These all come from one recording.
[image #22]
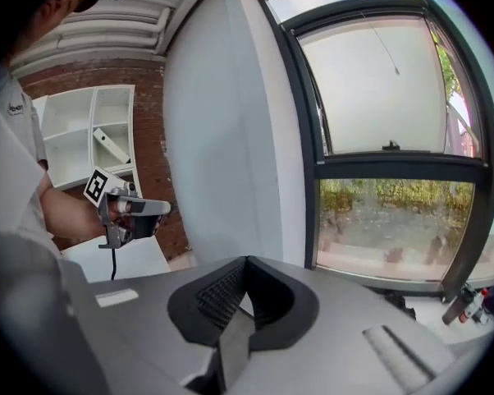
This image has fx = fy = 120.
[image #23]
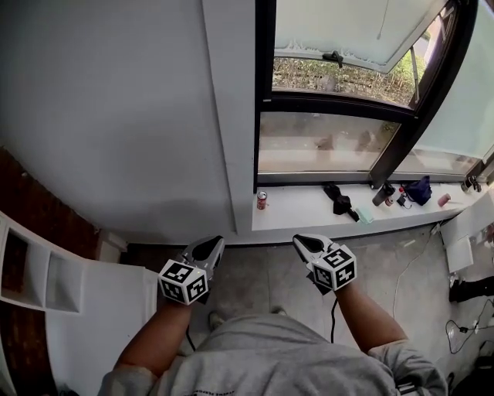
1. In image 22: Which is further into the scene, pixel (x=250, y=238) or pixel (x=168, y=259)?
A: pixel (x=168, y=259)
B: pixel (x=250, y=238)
A
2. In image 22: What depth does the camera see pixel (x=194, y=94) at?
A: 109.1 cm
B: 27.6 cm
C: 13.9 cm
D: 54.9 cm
D
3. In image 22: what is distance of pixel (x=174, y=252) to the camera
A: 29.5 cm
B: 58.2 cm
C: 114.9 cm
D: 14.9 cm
C
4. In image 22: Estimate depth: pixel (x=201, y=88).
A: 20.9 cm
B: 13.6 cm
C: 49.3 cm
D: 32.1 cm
C
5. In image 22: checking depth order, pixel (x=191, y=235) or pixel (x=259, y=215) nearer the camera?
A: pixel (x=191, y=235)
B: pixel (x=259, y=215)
B
